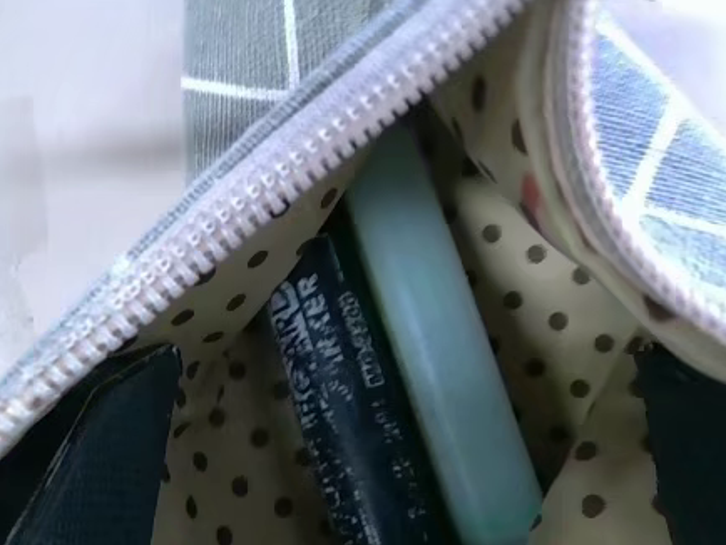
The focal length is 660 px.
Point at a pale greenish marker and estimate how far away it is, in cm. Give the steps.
Position in the image: (415, 275)
Edges: (406, 391), (493, 361)
Apparent size = sqrt((493 - 406)^2 + (391 - 361)^2) = 92 px
True size: about 1.6 cm
Depth = focal length * true size / apparent size = 660 * 1.6 / 92 = 11.5 cm
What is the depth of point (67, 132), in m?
0.138
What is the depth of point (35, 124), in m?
0.138
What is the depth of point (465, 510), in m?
0.112
